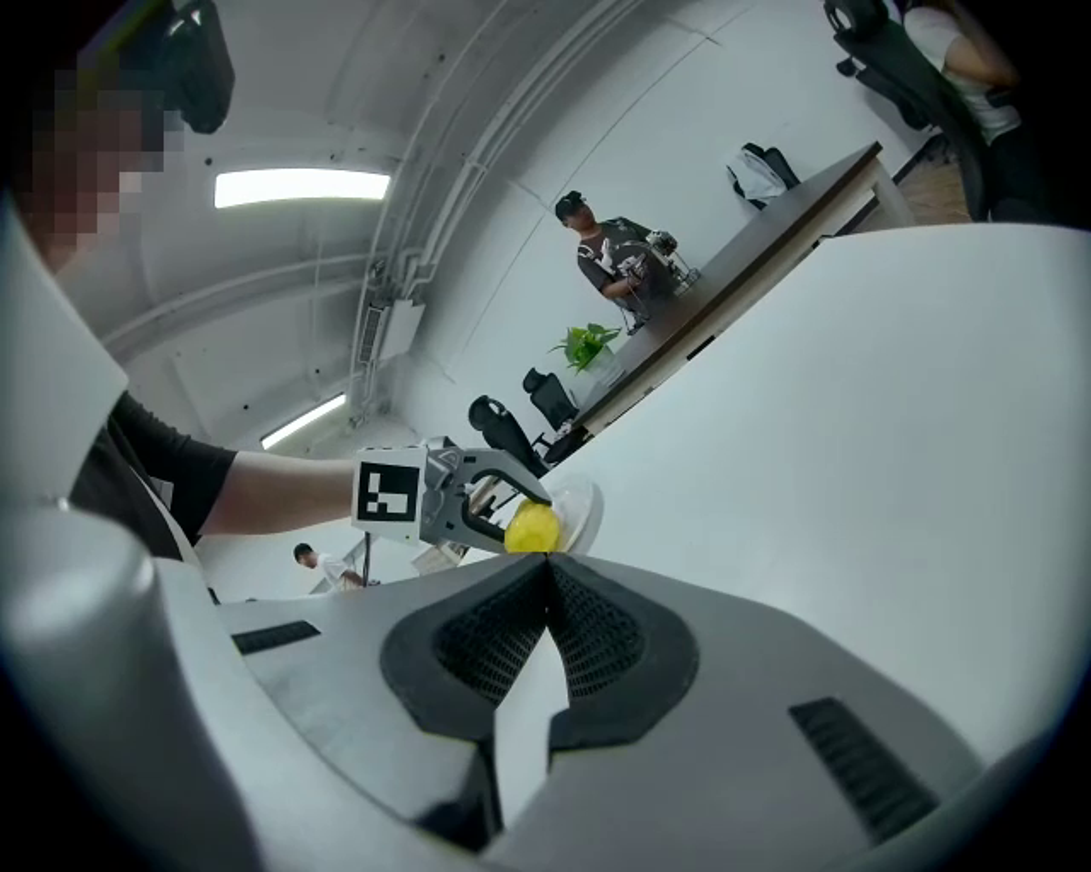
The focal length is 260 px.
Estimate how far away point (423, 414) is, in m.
4.470
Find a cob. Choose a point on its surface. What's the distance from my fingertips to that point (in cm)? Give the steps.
Where the fingertips would meet: pixel (531, 548), depth ≈ 10.7 cm
Cob: pixel (531, 528), depth ≈ 22.8 cm
Ahead = object depth - fingertip depth = 22.8 - 10.7 = 12.1 cm
Right of the fingertips ≈ -0.8 cm
Down from the fingertips ≈ 4.1 cm
Distance = √(ahead² + right² + down²) = √(12.1² + (-0.8)² + 4.1²) = 12.8 cm
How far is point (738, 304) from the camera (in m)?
0.508
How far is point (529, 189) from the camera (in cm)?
207.2
